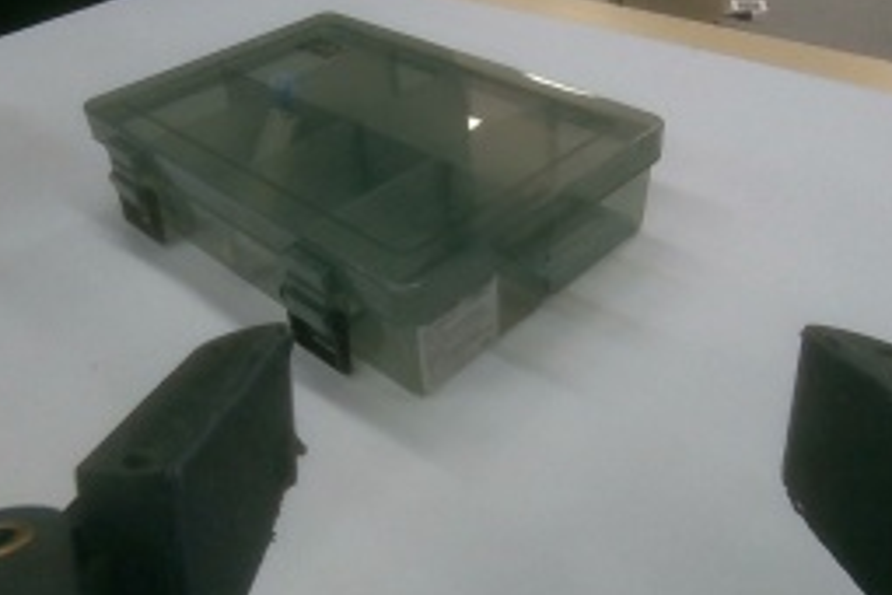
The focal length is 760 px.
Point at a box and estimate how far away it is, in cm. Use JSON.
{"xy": [383, 127], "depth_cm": 30.1}
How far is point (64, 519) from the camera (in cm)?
6.8
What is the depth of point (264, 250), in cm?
25.8
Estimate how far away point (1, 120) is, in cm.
40.6
